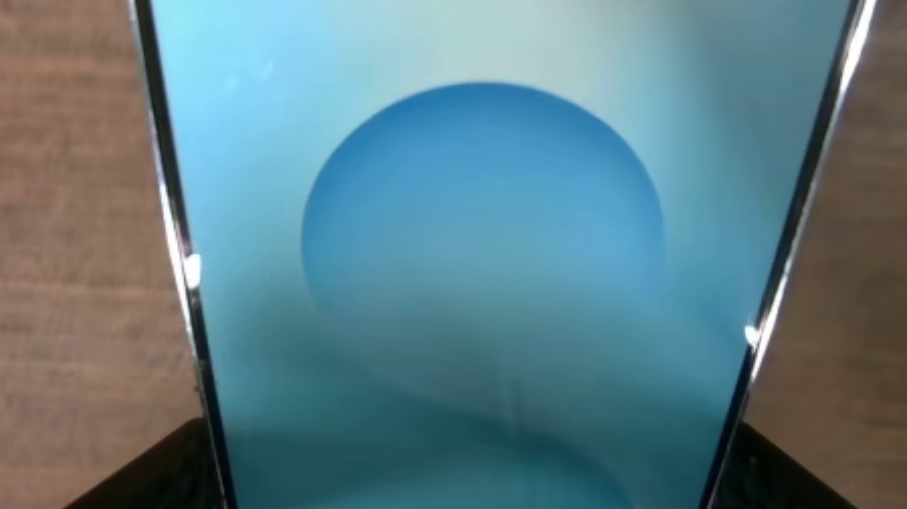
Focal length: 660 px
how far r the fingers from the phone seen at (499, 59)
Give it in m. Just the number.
0.059
